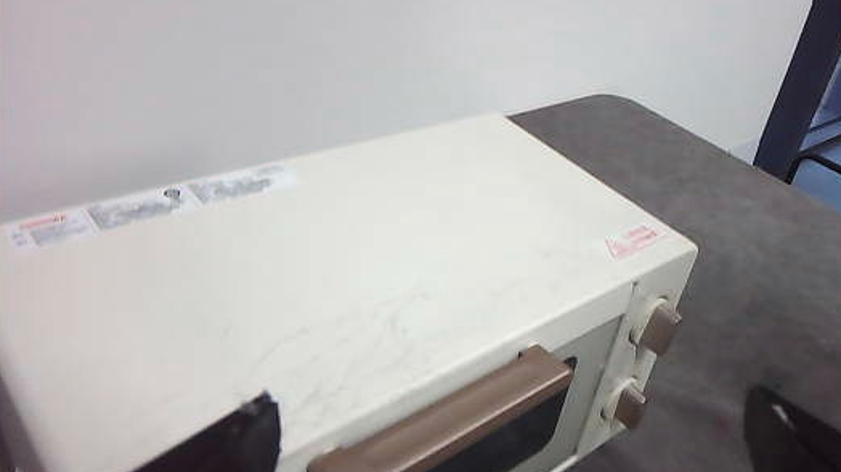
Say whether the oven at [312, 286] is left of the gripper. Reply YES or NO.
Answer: YES.
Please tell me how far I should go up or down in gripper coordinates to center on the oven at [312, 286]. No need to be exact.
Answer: Down 8 centimetres.
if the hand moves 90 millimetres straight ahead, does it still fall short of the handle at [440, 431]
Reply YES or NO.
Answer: YES.
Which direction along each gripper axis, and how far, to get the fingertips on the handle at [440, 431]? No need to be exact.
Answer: Left 3 centimetres / down 12 centimetres / forward 17 centimetres.
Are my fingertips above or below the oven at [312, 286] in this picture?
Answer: Below.
